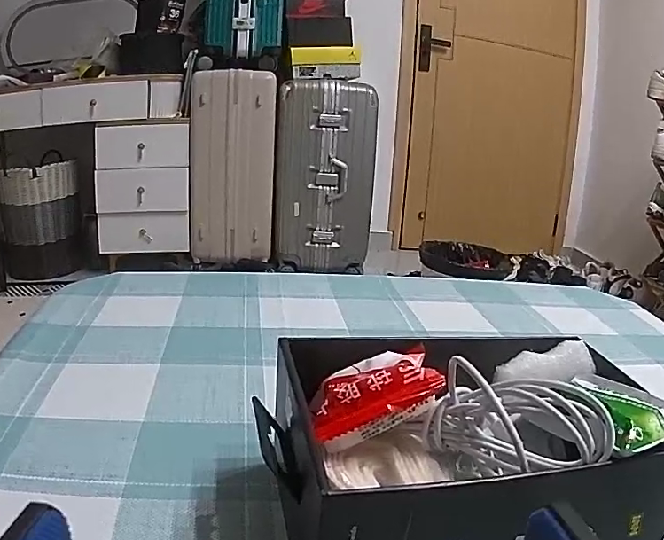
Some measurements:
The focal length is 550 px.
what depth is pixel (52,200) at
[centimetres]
About 180.9 cm.
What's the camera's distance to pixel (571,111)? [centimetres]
Roughly 246.7 cm.
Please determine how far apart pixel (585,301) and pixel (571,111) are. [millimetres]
roughly 2215 mm
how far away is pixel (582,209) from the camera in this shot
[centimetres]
Approximately 257.4 cm.
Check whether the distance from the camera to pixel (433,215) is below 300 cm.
Yes.
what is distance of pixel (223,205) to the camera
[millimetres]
It's roughly 1904 mm from the lens.
